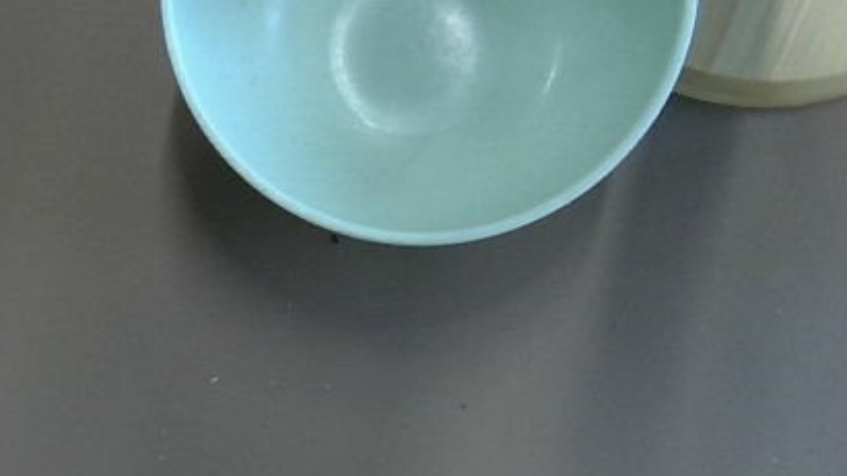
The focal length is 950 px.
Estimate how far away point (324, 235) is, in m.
0.299
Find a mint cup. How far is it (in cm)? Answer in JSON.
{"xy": [429, 34], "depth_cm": 29.0}
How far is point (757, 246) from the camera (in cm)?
28.6
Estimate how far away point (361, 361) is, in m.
0.297
